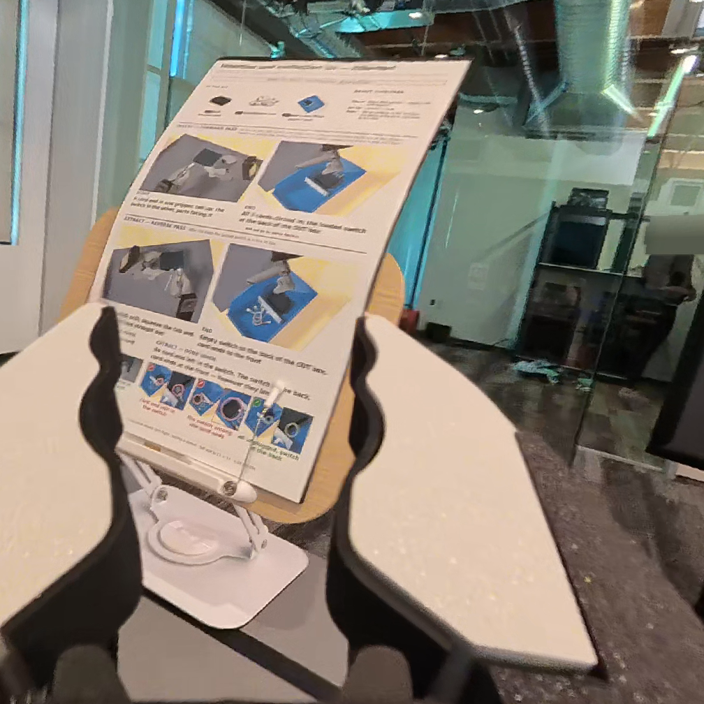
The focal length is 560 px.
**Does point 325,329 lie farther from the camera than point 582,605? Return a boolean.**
true

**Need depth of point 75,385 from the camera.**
approx. 9.0 cm

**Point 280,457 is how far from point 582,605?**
approx. 38.0 cm

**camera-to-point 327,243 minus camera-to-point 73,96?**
approx. -271.4 cm

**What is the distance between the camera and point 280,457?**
approx. 43.7 cm

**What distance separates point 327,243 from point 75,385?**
approx. 39.8 cm

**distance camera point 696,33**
approx. 350.2 cm

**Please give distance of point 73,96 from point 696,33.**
approx. 349.2 cm

